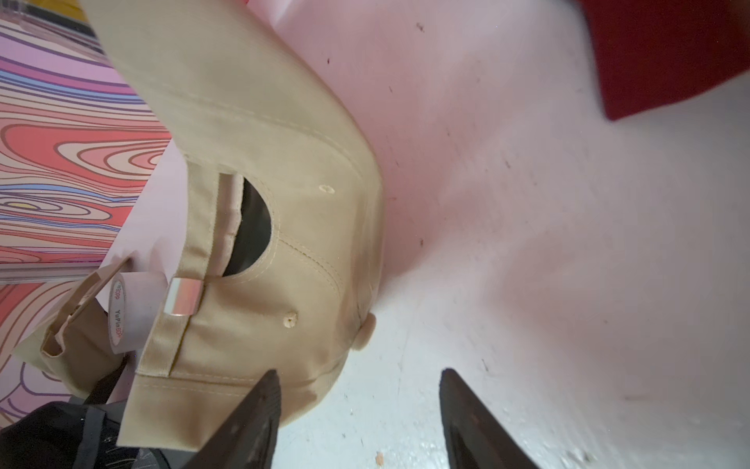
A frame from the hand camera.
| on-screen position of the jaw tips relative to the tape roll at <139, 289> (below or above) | Below |
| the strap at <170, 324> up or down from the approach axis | Down |
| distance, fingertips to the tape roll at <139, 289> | 14.9 inches |
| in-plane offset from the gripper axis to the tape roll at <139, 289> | 11.5 inches to the left; 4.8 inches down |
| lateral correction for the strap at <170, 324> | Left |
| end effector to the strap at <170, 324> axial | 2.3 inches |
